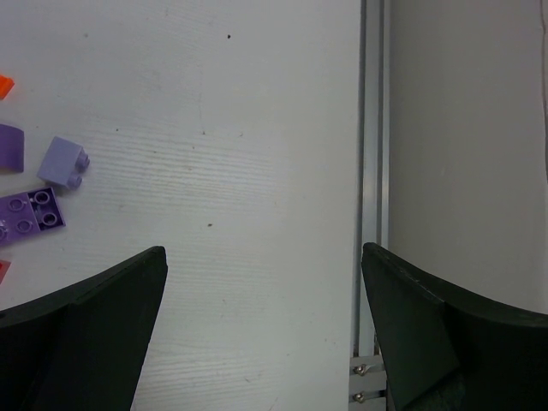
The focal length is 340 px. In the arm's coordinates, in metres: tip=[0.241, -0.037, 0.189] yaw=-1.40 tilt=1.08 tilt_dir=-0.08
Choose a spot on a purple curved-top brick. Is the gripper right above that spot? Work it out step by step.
Purple curved-top brick: at (12, 137)
Where the gripper would land: (191, 256)
Error right in the picture ≈ -0.135 m
Error up in the picture ≈ 0.086 m
Picture right, in the arm's axes = (cos(yaw), sin(yaw)) = (cos(-1.40), sin(-1.40)) = (0.170, -0.985)
Picture up, in the arm's axes = (-sin(yaw), cos(yaw)) = (0.985, 0.170)
Move = error right × picture right + error up × picture up = -0.135 × (0.170, -0.985) + 0.086 × (0.985, 0.170) = (0.062, 0.148) m
Target = tip + move = (0.241, -0.037) + (0.062, 0.148) = (0.303, 0.111) m
Distance to move = √(0.062² + 0.148²) = 0.160 m
Lined up (within 0.02 m)? 0.160 ≥ 0.02, so no
